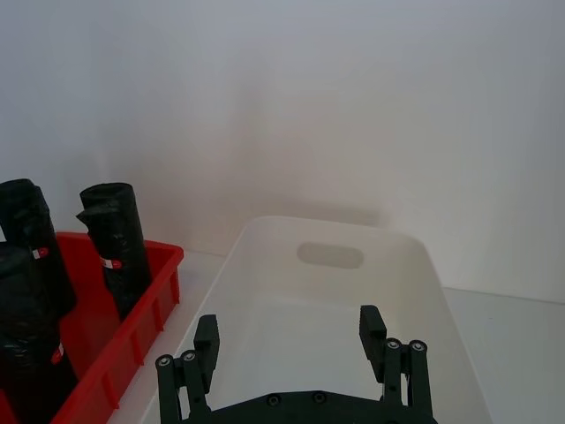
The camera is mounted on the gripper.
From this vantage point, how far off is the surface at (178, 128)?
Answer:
45.2 centimetres
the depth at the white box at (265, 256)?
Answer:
41.4 centimetres
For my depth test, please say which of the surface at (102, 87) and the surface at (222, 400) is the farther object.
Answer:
the surface at (102, 87)
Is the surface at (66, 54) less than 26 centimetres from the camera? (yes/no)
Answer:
no
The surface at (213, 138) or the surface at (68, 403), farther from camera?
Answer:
the surface at (213, 138)
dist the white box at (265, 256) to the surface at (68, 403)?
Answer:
23.2 centimetres
